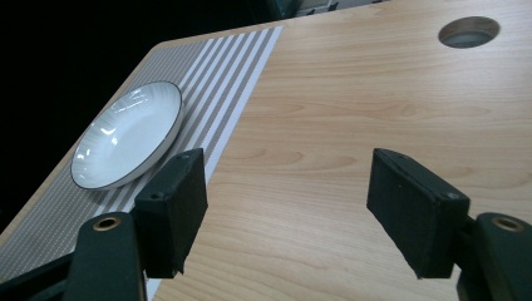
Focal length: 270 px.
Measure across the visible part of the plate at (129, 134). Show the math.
Actual span ≈ 17.9 cm
Edges: (75, 183), (180, 93)
Apparent span = √((180 - 75)² + (183 - 93)²) = 138 px
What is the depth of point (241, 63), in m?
0.401
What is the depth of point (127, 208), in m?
0.323
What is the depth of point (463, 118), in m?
0.221
